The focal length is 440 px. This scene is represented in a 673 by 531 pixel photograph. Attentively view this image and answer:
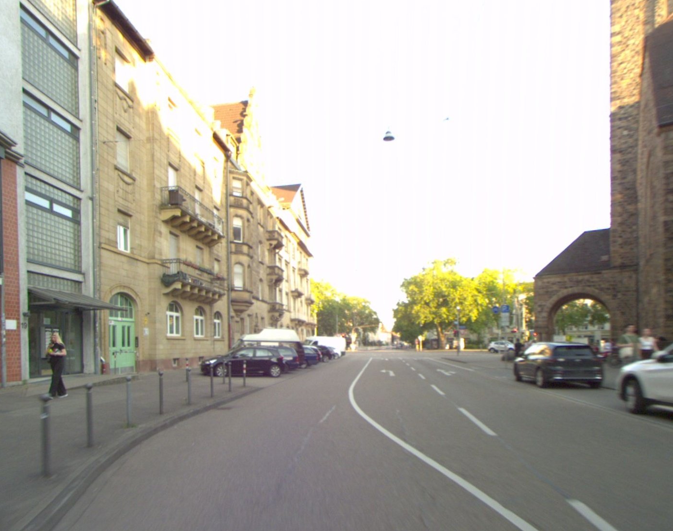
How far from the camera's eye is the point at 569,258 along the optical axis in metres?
37.9

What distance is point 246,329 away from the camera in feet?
118

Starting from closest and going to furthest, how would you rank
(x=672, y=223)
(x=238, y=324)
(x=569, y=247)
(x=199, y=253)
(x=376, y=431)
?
1. (x=376, y=431)
2. (x=672, y=223)
3. (x=199, y=253)
4. (x=238, y=324)
5. (x=569, y=247)

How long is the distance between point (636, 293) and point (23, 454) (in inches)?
1535

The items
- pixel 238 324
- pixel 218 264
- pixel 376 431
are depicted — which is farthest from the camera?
pixel 238 324

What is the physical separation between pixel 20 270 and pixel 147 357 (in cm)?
804

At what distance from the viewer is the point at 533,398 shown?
12.0m

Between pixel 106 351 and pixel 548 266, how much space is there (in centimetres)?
3422

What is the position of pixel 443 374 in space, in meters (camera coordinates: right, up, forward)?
(5.27, -5.46, 21.51)

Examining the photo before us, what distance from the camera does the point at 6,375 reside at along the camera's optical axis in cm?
1250

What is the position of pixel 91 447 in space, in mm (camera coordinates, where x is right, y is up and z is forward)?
(-3927, -2862, 6393)

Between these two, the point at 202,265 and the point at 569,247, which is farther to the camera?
the point at 569,247

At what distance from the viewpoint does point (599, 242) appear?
38.1m

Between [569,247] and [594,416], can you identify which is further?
[569,247]

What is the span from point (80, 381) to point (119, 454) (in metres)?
10.3

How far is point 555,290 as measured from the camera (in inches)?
1450

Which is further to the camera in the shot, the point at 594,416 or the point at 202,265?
the point at 202,265

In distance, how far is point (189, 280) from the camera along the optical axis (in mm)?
22785

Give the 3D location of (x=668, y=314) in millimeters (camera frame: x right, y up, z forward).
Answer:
(14417, -2278, 19835)

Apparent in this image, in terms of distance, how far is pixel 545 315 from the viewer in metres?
36.8

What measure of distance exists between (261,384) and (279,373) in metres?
3.14

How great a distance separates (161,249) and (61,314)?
20.5 ft

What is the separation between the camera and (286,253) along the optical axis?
53.1m
